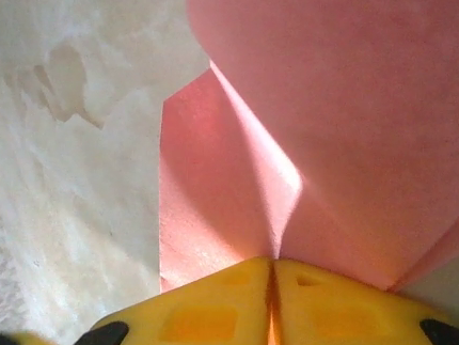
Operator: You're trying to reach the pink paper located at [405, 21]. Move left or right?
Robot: Confirmed: right.
